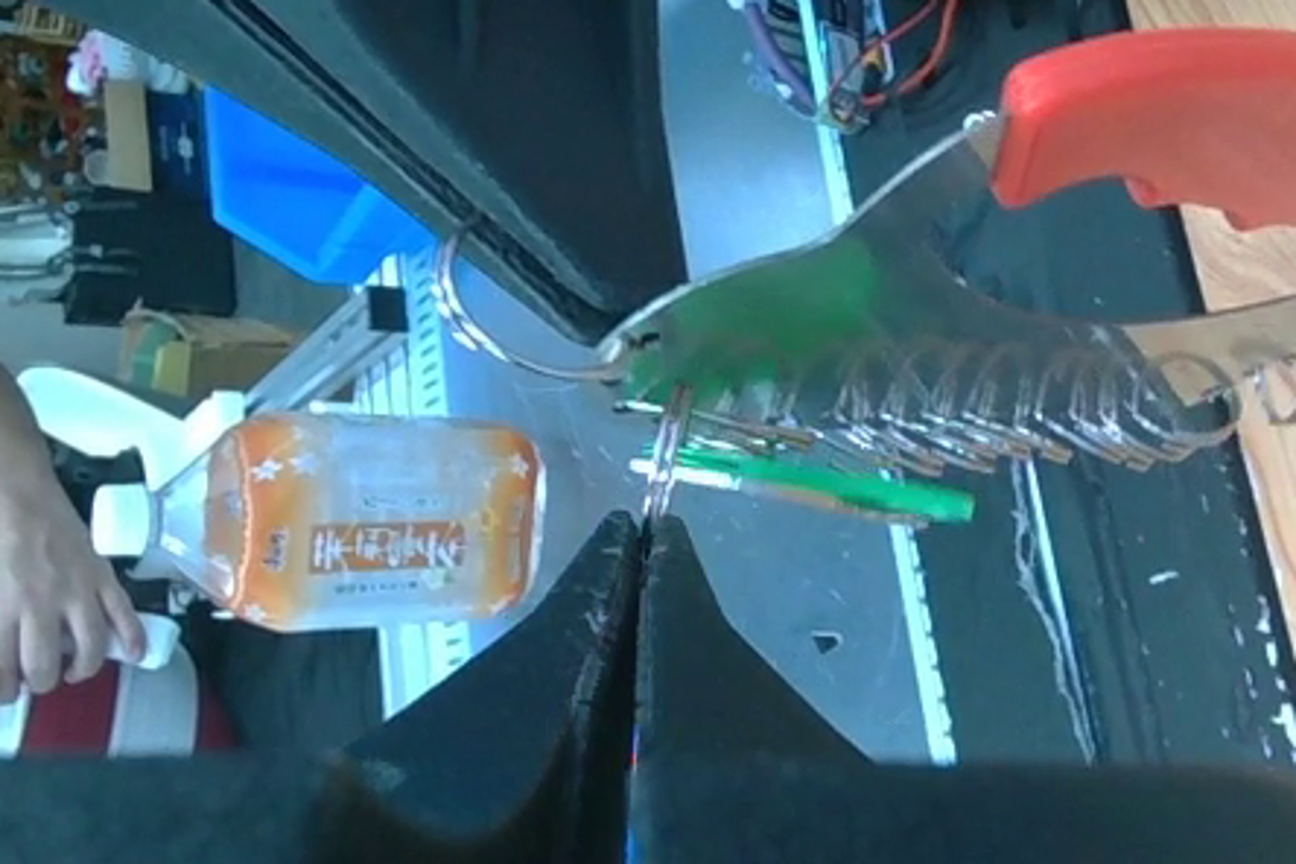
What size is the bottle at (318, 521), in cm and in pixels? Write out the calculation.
Actual size ≈ 20.0 cm
Edges: (91, 521), (538, 521)
Size in the image = 538 − 91 = 447 px
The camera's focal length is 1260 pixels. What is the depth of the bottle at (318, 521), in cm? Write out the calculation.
Distance = focal length × actual size / size in the image = 1260 × 20.0 / 447 = 56.4 cm
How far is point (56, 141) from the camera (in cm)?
434.3
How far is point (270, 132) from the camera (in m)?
0.777
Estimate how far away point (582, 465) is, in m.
0.608
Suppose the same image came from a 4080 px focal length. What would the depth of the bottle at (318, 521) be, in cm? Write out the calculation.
Distance = focal length × actual size / size in the image = 4080 × 20.0 / 447 = 182.6 cm
